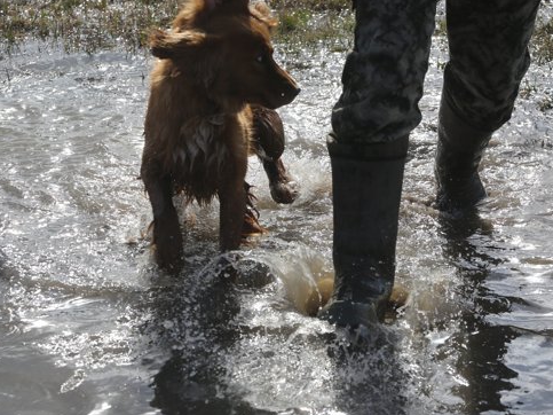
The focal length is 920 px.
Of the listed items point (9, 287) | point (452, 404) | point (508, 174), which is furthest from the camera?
point (508, 174)

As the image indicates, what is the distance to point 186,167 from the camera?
14.4 ft

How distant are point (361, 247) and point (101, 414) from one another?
1.11 m

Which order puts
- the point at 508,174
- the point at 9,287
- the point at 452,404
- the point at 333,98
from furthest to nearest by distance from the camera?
the point at 333,98
the point at 508,174
the point at 9,287
the point at 452,404

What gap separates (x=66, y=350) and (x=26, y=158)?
2658 mm

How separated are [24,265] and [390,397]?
6.43 ft

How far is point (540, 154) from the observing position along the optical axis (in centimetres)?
571

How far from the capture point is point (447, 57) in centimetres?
781

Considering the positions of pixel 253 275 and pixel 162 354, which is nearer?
pixel 162 354

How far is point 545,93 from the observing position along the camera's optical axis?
688 cm

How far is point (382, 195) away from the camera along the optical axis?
3382 millimetres

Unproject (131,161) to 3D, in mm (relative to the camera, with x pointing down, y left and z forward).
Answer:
(-294, 922, 5849)

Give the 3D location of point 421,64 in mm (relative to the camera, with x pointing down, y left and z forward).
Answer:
(-517, -527, 3357)

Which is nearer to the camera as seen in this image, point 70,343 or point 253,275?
point 70,343

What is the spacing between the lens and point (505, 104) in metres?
4.31

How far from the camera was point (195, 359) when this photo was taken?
3318mm

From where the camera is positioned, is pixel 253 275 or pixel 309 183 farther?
pixel 309 183

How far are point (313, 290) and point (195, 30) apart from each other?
53.0 inches

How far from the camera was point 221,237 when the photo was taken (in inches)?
174

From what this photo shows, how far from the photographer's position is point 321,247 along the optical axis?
4451 mm

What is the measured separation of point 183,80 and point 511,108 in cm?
155

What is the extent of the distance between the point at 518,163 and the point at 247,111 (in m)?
1.75

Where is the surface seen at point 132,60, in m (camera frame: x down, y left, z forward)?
(-1.30, 1.27, 8.14)
